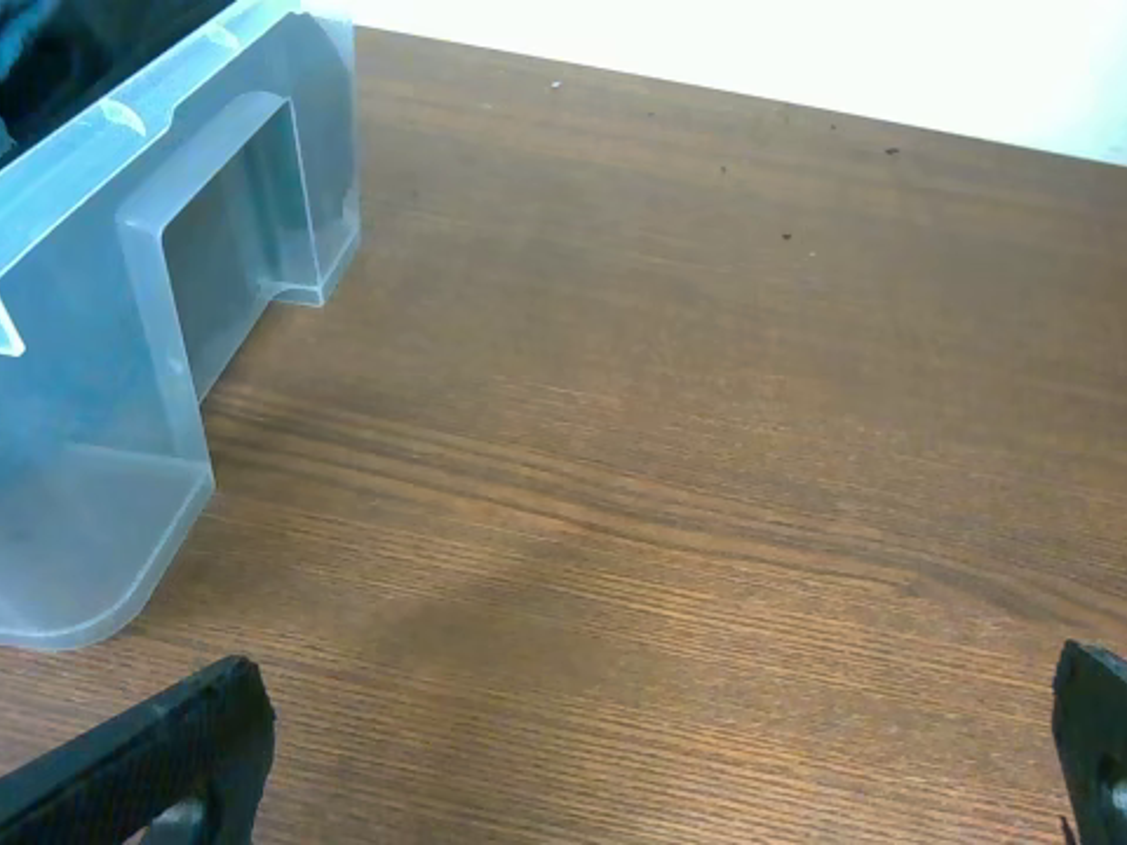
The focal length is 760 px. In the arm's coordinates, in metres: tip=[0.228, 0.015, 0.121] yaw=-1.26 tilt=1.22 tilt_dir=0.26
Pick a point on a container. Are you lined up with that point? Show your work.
Container: pixel (99, 353)
Spot straight below the gripper: below the picture
Offset right in the picture ≈ -0.135 m
Offset up in the picture ≈ 0.110 m
Picture right, in the arm's axes = (cos(yaw), sin(yaw)) = (cos(-1.26), sin(-1.26)) = (0.306, -0.952)
Picture up, in the arm's axes = (-sin(yaw), cos(yaw)) = (0.952, 0.306)
Move = offset right × picture right + offset up × picture up = -0.135 × (0.306, -0.952) + 0.110 × (0.952, 0.306) = (0.063, 0.162) m
Target = tip + move = (0.228, 0.015) + (0.063, 0.162) = (0.291, 0.177) m
Distance to move = √(0.063² + 0.162²) = 0.174 m
Lined up (within 0.02 m)? 0.174 ≥ 0.02, so no
